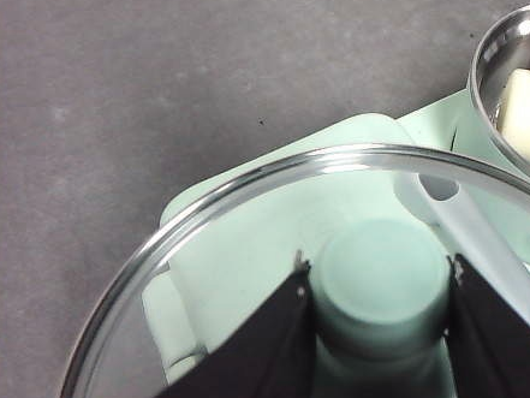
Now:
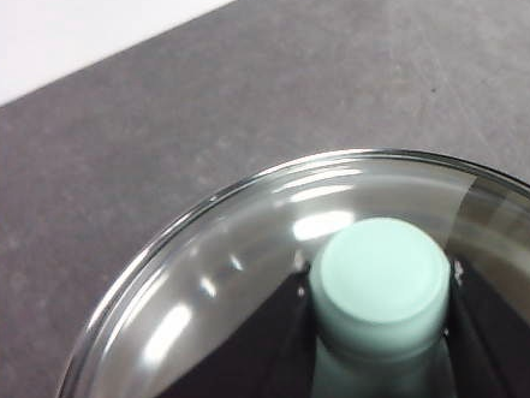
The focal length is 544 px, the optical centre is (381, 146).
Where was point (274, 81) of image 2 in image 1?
out of view
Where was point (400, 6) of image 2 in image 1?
out of view
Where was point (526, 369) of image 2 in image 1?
on the gripper
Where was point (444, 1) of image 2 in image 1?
out of view
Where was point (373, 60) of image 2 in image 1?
out of view
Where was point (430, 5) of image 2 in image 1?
out of view
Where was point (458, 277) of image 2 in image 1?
on the gripper
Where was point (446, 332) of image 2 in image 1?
on the gripper
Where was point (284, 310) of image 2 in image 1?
on the gripper
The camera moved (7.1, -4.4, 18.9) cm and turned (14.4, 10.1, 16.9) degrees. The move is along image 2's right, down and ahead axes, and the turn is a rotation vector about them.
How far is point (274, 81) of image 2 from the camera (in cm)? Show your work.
In image 1: out of view, so can't triangulate
Depth ~ 51.5 cm
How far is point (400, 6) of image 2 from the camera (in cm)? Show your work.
In image 1: out of view, so can't triangulate
Depth ~ 62.8 cm
